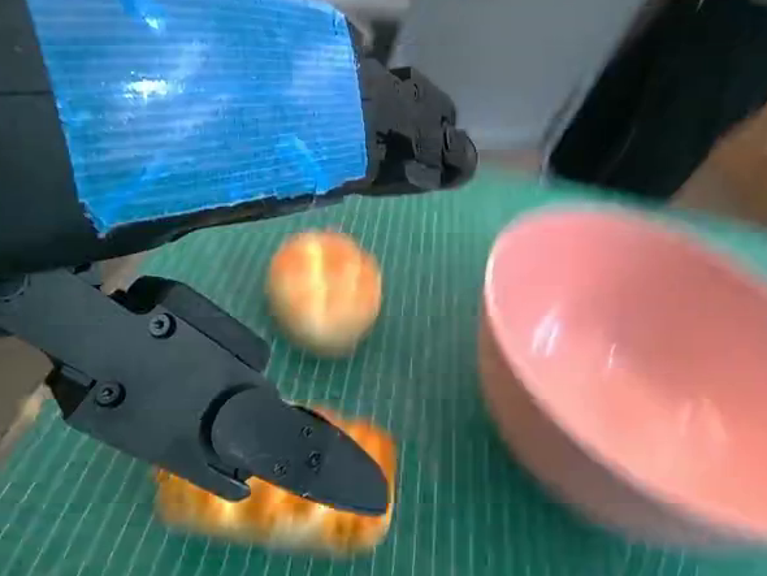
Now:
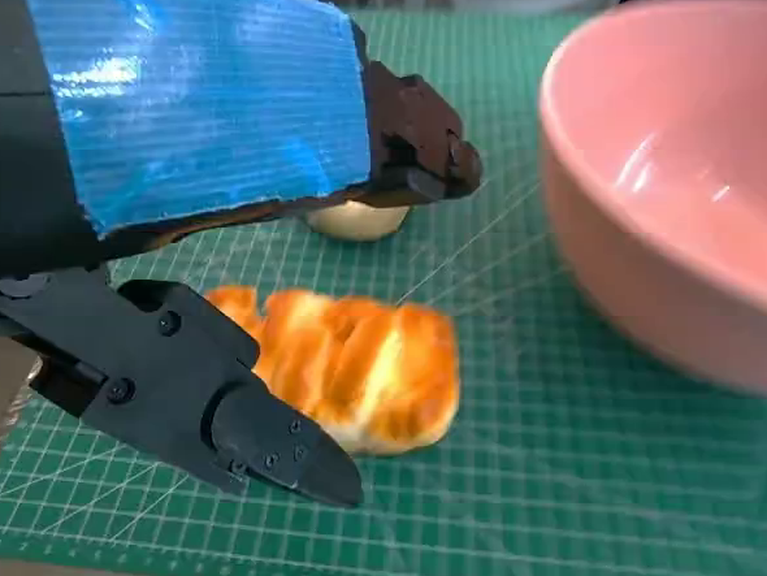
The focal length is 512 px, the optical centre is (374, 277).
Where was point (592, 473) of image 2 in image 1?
out of view
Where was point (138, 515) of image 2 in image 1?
out of view
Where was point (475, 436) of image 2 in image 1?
[399, 545]
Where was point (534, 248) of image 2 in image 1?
[462, 383]
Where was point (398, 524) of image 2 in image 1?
out of view
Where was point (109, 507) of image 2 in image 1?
out of view
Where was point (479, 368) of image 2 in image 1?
[408, 485]
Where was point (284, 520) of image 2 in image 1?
out of view
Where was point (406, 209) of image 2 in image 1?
[362, 336]
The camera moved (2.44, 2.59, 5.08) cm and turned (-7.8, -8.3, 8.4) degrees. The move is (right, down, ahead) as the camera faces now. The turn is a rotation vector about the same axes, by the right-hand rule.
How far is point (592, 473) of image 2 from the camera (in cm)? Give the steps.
Same point in image 1: out of view, so can't triangulate
Estimated depth: about 19.4 cm
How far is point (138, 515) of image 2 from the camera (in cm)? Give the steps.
Same point in image 1: out of view, so can't triangulate
Estimated depth: about 18.8 cm
